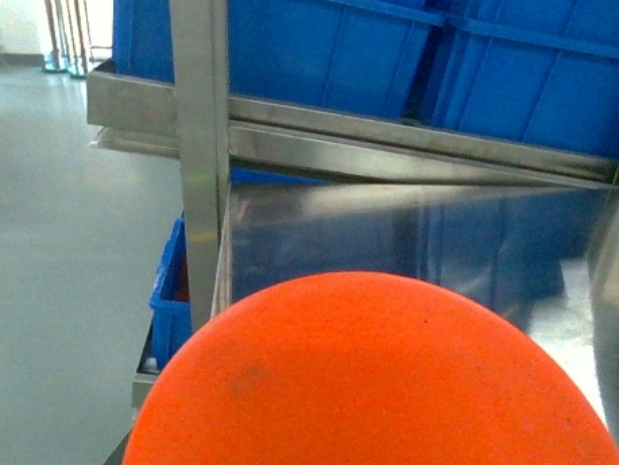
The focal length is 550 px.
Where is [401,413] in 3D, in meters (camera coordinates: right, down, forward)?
(0.011, 0.022, 0.064)

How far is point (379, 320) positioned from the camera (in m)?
0.073

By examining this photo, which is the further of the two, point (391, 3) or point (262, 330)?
point (391, 3)

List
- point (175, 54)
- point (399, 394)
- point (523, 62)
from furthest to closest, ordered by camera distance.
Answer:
point (523, 62) → point (175, 54) → point (399, 394)

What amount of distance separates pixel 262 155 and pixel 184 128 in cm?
11.0

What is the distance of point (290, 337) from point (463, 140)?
776mm

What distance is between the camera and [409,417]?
0.064 m

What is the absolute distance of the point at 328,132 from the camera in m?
0.778

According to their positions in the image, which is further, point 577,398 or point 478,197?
point 478,197

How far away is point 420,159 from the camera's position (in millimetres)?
768

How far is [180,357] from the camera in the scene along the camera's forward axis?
7.4 cm

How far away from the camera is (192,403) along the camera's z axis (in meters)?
0.066

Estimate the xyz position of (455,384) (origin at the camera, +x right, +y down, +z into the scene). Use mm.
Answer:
(18, 19, 67)

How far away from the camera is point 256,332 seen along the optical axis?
0.072m

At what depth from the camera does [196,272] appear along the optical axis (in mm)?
796

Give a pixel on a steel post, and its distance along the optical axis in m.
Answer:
[200,121], 0.692 m

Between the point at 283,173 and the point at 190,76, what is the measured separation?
0.612 ft
